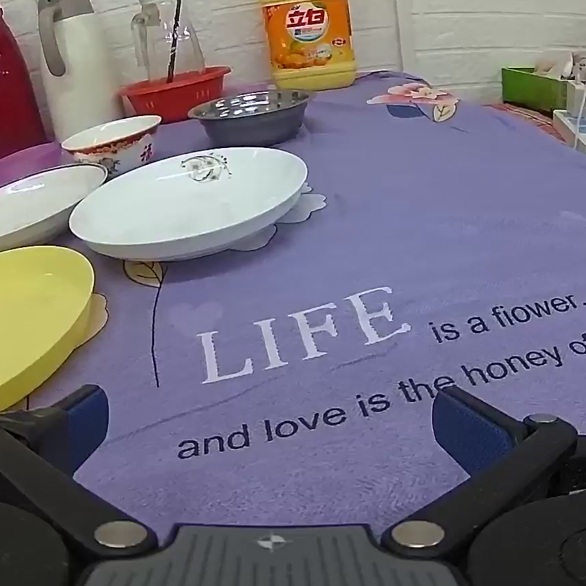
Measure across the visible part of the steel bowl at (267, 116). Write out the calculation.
Physical size ~ 11.0 cm
Edges: (199, 120), (303, 116)
Size in the image = sqrt((303 - 199)**2 + (120 - 116)**2) = 104 px
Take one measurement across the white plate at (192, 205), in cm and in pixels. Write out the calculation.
Physical size ~ 16.6 cm
Edges: (73, 232), (305, 180)
Size in the image = sqrt((305 - 73)**2 + (232 - 180)**2) = 238 px
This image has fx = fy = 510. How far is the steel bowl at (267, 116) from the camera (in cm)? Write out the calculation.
Depth = focal length * physical size / size in the image = 510 * 11.0 / 104 = 53.9 cm
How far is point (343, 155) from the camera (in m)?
0.47
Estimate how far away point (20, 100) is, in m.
0.74
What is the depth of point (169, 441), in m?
0.19
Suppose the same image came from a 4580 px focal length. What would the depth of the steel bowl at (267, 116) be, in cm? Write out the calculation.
Depth = focal length * physical size / size in the image = 4580 * 11.0 / 104 = 484.4 cm
